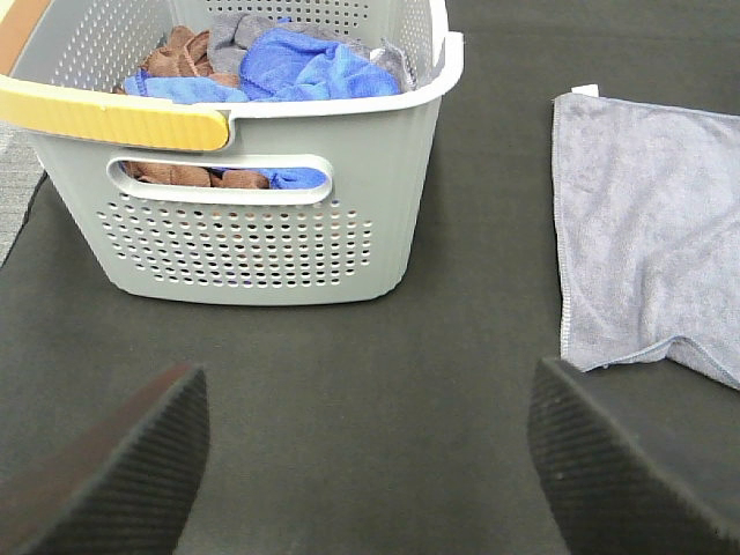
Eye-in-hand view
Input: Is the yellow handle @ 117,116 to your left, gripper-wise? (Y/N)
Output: Y.
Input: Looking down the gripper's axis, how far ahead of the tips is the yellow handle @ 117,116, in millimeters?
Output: Approx. 178 mm.
